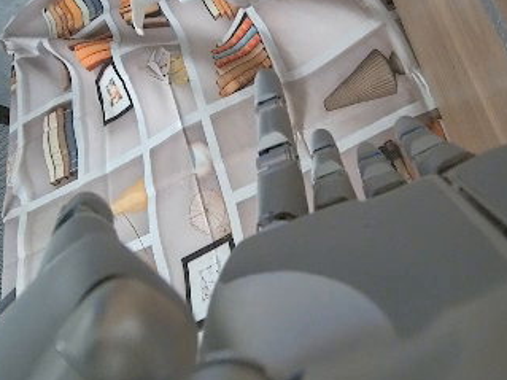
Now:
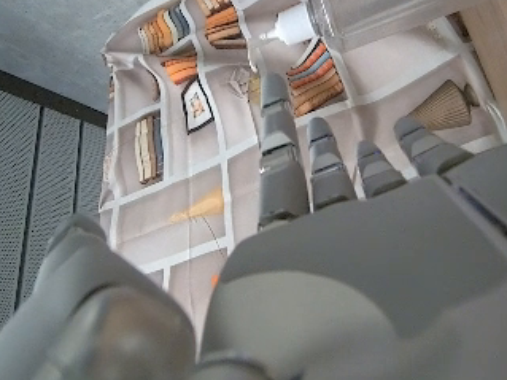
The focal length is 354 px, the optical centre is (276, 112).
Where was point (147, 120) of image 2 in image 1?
[56, 112]
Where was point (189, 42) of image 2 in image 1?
[103, 22]
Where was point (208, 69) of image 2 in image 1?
[124, 51]
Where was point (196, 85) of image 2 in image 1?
[111, 69]
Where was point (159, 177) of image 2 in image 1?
[73, 175]
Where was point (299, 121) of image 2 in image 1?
[225, 101]
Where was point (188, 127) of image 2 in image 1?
[104, 118]
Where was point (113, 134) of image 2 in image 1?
[17, 131]
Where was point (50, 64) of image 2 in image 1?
out of view
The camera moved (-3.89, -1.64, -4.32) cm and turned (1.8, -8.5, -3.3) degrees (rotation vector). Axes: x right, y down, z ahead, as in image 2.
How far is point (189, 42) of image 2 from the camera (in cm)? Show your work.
Match in image 1: (103, 22)
Lens distortion: small, but non-square pixels can throw off triangulation
Depth by eye: about 93.3 cm
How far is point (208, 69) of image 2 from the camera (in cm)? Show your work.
Match in image 1: (124, 51)
Lens distortion: small
Without the rotation = (124, 51) rotated by (-1.8, 8.5, 3.3) degrees = (187, 58)
Disparity in x = 187 - 208 = -21 px
Pixels from centre = 187 - 276 = -89 px
Depth = (focal length * move right - pixels from centre * move ahead) / disparity = (354 * (-3.89) - (-89) * (-4.32)) / (-21) = (-1377.06 - 384.48) / (-21) = -1761.54 / (-21) = 83.9 cm
